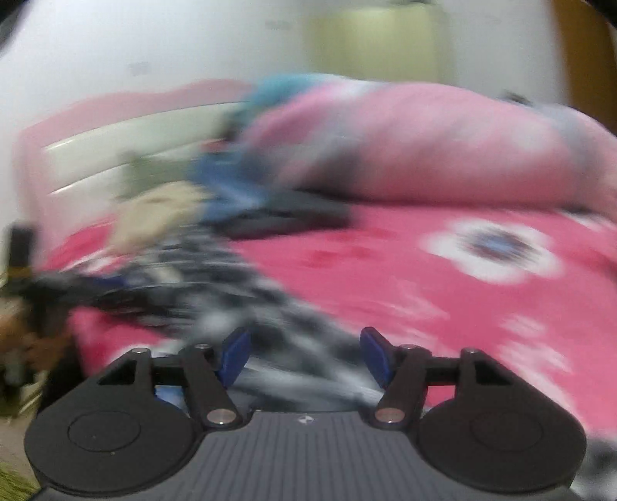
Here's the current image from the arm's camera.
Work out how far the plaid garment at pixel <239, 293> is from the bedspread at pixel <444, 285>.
roughly 26.5cm
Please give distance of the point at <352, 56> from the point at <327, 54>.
roughly 24.0cm
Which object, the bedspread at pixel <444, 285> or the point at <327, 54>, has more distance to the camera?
the point at <327, 54>
